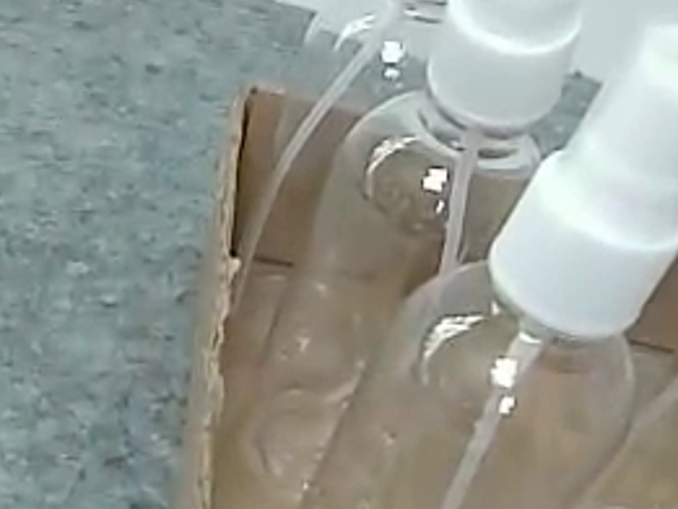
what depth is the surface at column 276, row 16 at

37.0cm

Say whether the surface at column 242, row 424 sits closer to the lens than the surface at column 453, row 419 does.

No

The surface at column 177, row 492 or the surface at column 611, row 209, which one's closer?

The surface at column 611, row 209

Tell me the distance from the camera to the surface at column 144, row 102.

32.1cm

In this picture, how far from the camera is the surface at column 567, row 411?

18.7cm

